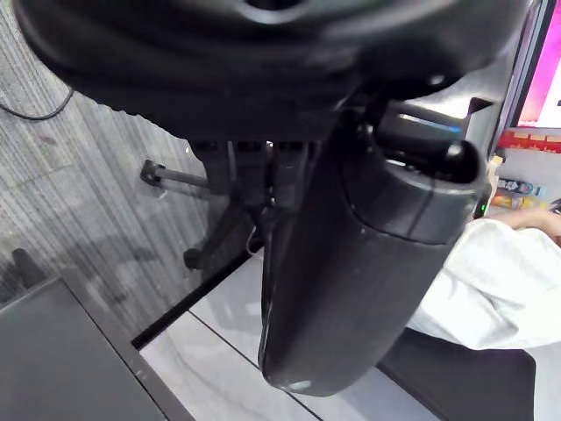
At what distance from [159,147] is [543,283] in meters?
0.99

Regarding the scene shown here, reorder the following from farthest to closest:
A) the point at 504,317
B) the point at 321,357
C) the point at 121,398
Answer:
the point at 504,317
the point at 121,398
the point at 321,357

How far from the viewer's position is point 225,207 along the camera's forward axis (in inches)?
43.71

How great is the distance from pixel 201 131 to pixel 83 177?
0.83 metres

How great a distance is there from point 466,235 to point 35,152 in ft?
3.12

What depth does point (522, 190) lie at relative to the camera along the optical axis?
1.05m

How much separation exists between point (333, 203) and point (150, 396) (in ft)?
1.03

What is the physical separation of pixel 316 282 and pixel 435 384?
0.56 m

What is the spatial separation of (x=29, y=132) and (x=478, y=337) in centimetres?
103.8

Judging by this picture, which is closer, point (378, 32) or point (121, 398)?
point (378, 32)

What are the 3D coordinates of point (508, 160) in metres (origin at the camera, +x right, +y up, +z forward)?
(0.833, 0.233, 1.040)

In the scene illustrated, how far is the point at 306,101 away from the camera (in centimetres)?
5.0

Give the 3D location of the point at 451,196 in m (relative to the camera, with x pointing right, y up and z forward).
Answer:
(0.027, 0.004, 0.045)

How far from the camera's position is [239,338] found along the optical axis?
0.85 metres

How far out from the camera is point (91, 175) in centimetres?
72.2

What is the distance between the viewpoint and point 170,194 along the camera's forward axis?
2.977 ft

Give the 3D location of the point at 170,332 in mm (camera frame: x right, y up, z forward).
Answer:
(-400, -366, 892)

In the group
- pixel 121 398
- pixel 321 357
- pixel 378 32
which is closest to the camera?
pixel 378 32

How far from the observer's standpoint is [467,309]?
1.681 ft

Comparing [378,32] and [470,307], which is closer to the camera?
[378,32]

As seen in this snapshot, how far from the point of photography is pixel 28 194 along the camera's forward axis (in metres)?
0.64

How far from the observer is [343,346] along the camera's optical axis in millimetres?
66

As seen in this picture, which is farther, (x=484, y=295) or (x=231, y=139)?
(x=484, y=295)
